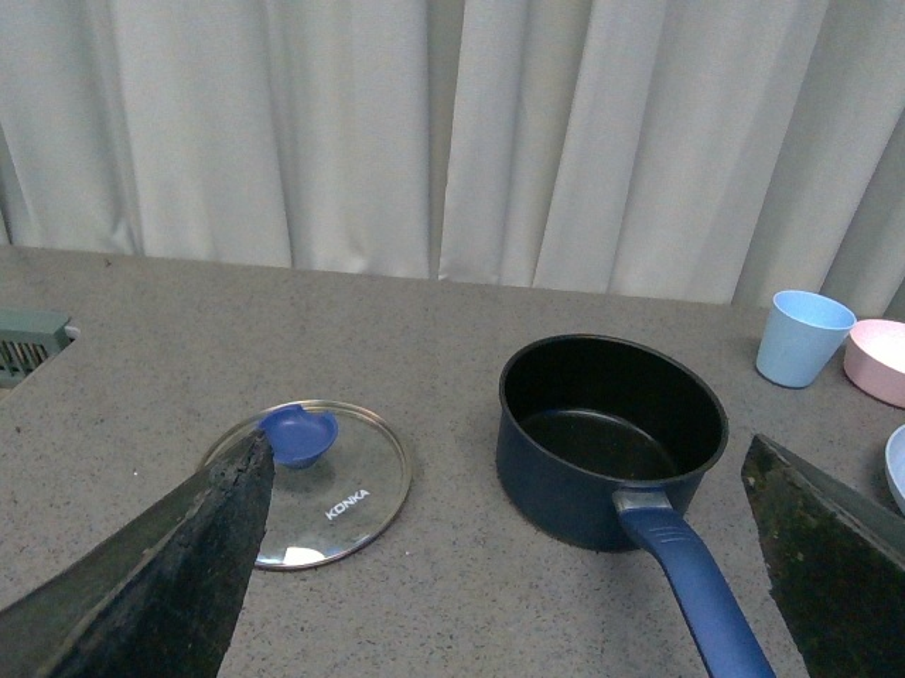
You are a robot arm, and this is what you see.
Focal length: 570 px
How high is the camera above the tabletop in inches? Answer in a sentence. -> The camera is at 13.6 inches.
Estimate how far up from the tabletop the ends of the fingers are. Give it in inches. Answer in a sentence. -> I'd estimate 10.8 inches.
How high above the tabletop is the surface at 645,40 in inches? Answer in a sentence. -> Its height is 11.8 inches.
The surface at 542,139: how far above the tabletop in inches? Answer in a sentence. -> It's 7.4 inches up.
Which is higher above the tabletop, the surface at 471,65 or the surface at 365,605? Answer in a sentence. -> It's the surface at 471,65.
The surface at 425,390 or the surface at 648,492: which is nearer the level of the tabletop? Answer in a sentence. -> The surface at 425,390 is lower.
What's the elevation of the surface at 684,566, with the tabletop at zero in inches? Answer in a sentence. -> Its height is 3.6 inches.
